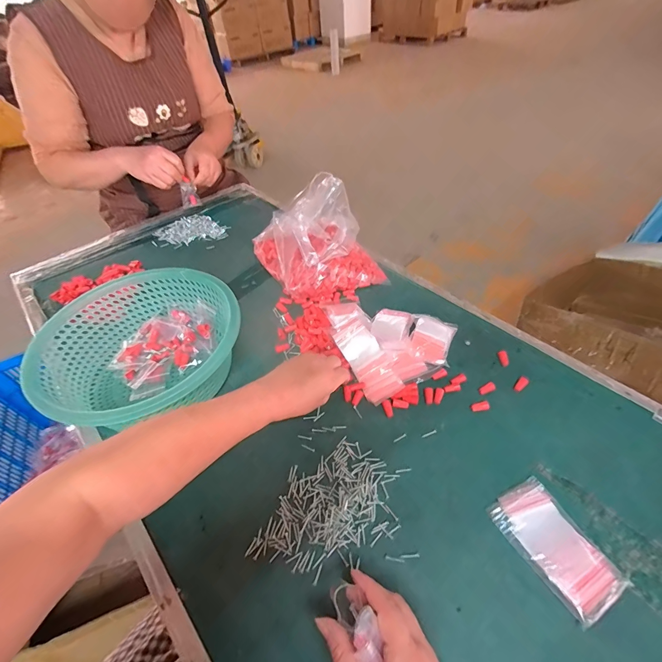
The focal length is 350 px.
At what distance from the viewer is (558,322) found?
978 mm

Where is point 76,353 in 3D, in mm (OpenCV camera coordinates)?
(-388, 35, 528)

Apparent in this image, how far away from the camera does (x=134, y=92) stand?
0.868 m

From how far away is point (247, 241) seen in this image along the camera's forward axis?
2.702 ft

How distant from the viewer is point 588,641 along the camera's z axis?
311 millimetres

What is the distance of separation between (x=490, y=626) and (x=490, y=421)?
0.719 feet

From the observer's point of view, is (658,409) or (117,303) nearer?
(658,409)

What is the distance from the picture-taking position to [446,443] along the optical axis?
1.472 feet

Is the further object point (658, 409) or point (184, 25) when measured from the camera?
point (184, 25)

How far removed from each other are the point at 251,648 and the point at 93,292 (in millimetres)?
521

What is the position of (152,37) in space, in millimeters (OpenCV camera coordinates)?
(-439, -719, 849)

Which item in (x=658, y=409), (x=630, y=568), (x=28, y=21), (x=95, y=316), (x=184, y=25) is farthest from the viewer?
(x=184, y=25)

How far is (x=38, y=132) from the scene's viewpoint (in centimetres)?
78.3

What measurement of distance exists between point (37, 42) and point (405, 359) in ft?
3.405

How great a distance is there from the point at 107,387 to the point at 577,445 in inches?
26.59

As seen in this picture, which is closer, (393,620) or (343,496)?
(393,620)

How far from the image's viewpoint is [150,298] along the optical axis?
1.949 ft

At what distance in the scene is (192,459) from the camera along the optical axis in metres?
0.348

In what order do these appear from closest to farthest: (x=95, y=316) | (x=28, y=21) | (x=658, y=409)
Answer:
(x=658, y=409), (x=95, y=316), (x=28, y=21)

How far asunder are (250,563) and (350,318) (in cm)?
35.3

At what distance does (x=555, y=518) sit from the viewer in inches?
14.58

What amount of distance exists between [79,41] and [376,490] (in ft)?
3.658

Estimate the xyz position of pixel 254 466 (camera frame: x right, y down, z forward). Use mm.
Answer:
(-98, 174, 442)
